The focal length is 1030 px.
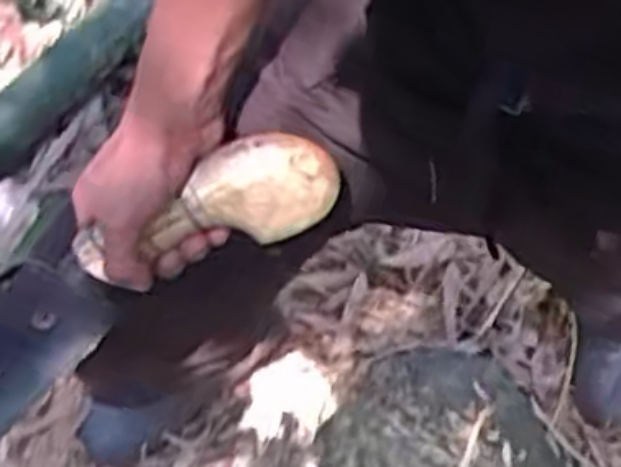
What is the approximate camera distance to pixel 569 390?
4.364ft

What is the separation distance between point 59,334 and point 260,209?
0.156m

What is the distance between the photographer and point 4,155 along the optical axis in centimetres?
131.3

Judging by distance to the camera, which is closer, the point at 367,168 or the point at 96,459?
the point at 367,168

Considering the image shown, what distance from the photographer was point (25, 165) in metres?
1.316

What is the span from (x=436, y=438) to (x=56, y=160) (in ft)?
1.918

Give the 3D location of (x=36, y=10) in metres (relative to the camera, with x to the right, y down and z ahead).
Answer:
(-0.350, -0.289, 1.372)

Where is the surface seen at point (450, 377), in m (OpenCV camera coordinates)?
(0.157, 0.159, 1.151)

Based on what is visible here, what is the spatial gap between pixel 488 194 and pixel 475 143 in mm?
40

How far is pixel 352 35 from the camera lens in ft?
2.046

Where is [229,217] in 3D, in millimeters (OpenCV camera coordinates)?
(-49, -10, 646)

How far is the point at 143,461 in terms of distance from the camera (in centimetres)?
121.5

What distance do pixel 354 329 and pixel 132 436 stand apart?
0.279 meters

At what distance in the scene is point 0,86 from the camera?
53.02 inches

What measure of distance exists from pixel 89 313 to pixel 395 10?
0.892ft

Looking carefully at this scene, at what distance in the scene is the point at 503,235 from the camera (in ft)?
2.028

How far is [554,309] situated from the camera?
1.360 metres

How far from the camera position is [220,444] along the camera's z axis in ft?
3.974

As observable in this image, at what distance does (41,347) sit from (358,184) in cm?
22.6
